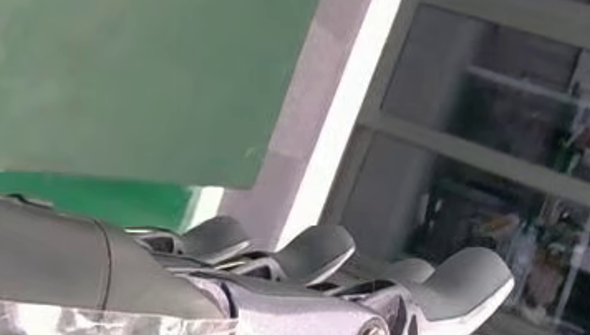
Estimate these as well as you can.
Query: Please give distance of the surface at (527, 226) from the surface at (406, 208). In centimeters, please. Roughly is fine. Say it as you would aloud.
Result: Forty-three centimetres.
Query: How far away from the viewer does the surface at (428, 50) sit (centimeters)? Roughly is fine. Say it as you would aloud.
Result: Two hundred sixty centimetres.
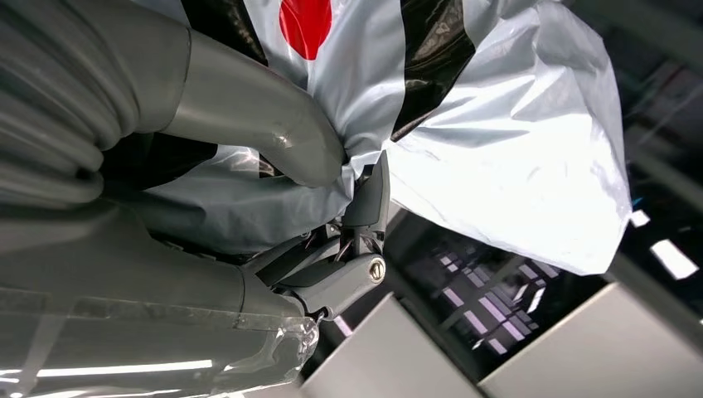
Query: Please give distance of the surface at (611, 327) from the surface at (639, 142). In centimeters, please. Roughly is fine. Say it as you would aloud.
Result: One hundred five centimetres.
Query: How far away from the viewer does the surface at (615, 282) sit (centimeters)? Roughly is fine. Say it as you would aloud.
Result: Two hundred two centimetres.
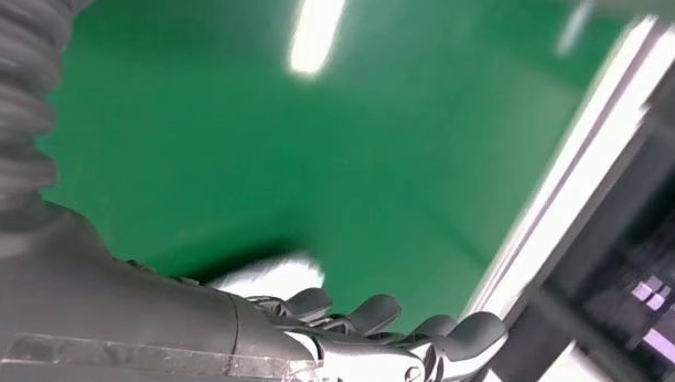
Query: Please give distance of the surface at (446, 81) from the surface at (341, 65). In centimeters, please. Roughly is fine. Say it as you would aloud.
Result: Twelve centimetres.
Query: How far away from the viewer does the surface at (357, 64) sit (centimeters)? Roughly is fine. Say it as you would aloud.
Result: Thirty-six centimetres.
